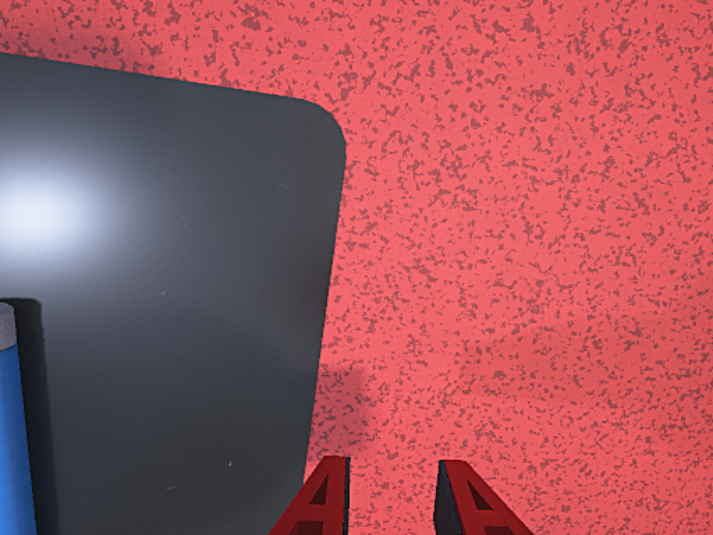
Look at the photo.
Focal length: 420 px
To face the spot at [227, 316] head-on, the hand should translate 5.0 centimeters left and 2.2 centimeters up.
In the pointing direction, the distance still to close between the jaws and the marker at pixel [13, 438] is 3.4 centimeters.
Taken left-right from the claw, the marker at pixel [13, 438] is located 11.8 centimeters left.
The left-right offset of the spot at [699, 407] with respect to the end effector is 11.2 centimeters right.
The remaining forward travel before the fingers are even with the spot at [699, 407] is 5.1 centimeters.
